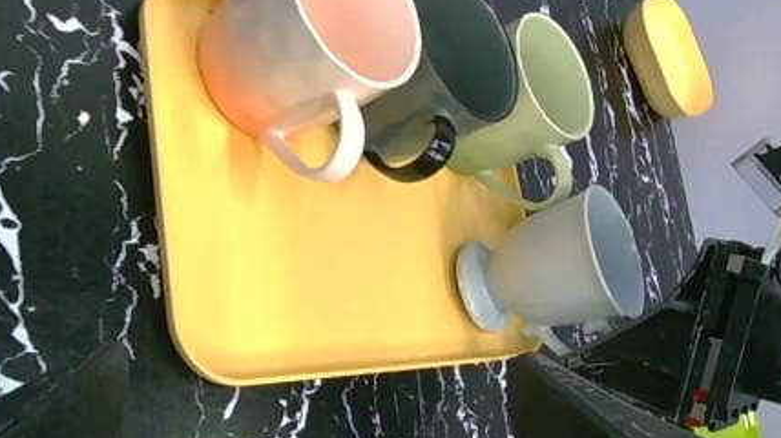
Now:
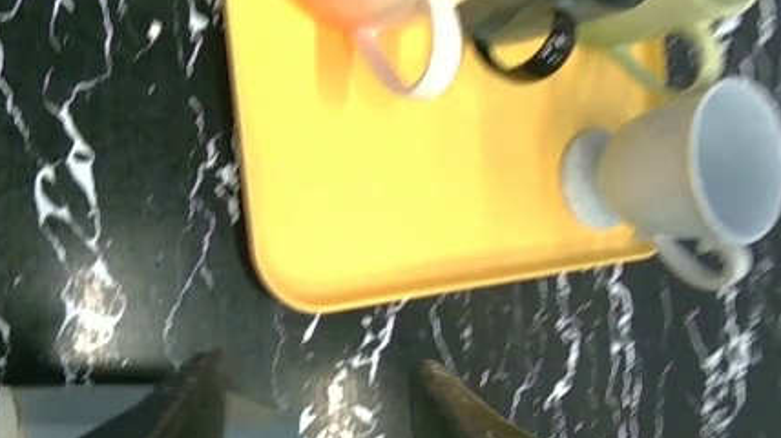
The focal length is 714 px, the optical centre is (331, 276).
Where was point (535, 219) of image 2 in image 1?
[429, 314]
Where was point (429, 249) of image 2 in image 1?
[338, 335]
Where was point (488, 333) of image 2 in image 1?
[395, 420]
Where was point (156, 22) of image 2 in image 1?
[85, 112]
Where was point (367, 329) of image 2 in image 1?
[284, 410]
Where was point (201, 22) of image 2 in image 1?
[126, 116]
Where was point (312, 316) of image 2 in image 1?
[232, 390]
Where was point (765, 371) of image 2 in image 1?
out of view
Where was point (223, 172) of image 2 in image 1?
[145, 250]
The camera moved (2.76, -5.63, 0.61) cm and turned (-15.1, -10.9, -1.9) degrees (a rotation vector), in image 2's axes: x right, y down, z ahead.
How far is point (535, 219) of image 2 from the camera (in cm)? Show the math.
In image 1: (429, 314)
Lens distortion: small
Corrected for the turn = (429, 314) rotated by (15.1, 10.9, 1.9) degrees = (579, 126)
Parallax in y = 126 - 219 = -93 px
Pixels from centre = 126 - 276 = -150 px
Depth = (focal length × move down - pixels from centre × move ahead) / parallax = (714 × (-5.63) - (-150) × 0.61) / (-93) = (-4019.82 - (-91.5)) / (-93) = -3928.32 / (-93) = 42.2 cm
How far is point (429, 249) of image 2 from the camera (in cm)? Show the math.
In image 1: (338, 335)
Lens distortion: small
Corrected for the turn = (338, 335) rotated by (15.1, 10.9, 1.9) degrees = (479, 147)
Parallax in y = 147 - 249 = -102 px
Pixels from centre = 147 - 276 = -129 px
Depth = (focal length × move down - pixels from centre × move ahead) / parallax = (714 × (-5.63) - (-129) × 0.61) / (-102) = (-4019.82 - (-78.69)) / (-102) = -3941.13 / (-102) = 38.6 cm
